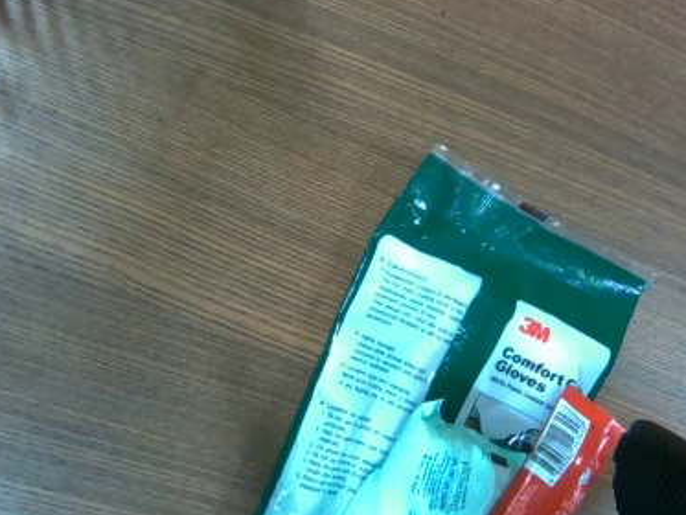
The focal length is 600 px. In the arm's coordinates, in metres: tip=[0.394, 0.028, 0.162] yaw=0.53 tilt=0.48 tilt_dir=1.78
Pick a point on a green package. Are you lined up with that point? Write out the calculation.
Green package: at (484, 313)
Spot straight below the gripper: (239, 322)
Gap right in the image ≈ 0.110 m
Gap up in the image ≈ 0.004 m
Image right, in the arm's axes = (cos(yaw), sin(yaw)) = (cos(0.53), sin(0.53)) = (0.863, 0.506)
Image up, in the arm's axes = (-sin(yaw), cos(yaw)) = (-0.506, 0.863)
Move = gap right * image right + gap up * image up = 0.110 * (0.863, 0.506) + 0.004 * (-0.506, 0.863) = (0.093, 0.059) m
Target = tip + move = (0.394, 0.028) + (0.093, 0.059) = (0.487, 0.087) m
Distance to move = sqrt(0.093^2 + 0.059^2) = 0.110 m
Lined up (within 0.02 m)? 0.110 >= 0.02, so no
